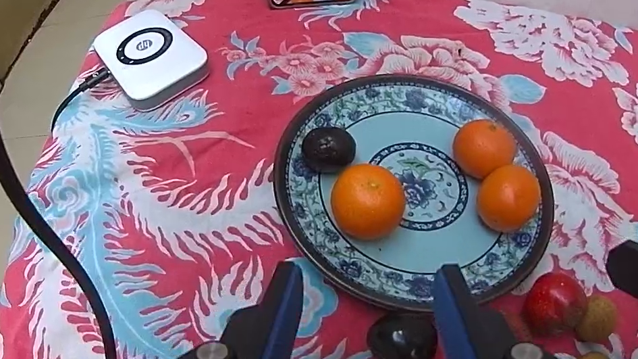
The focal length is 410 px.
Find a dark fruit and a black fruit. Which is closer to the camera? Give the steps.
Dark fruit: pixel (329, 149), depth ≈ 20.5 cm
Black fruit: pixel (403, 342), depth ≈ 15.2 cm
Compare the depths: 15.2 < 20.5
Closer: black fruit
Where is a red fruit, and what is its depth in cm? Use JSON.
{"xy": [555, 303], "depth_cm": 16.0}
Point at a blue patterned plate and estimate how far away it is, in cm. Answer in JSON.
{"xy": [508, 268], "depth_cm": 18.8}
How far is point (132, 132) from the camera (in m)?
0.224
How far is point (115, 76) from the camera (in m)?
0.231
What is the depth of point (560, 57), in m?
0.322
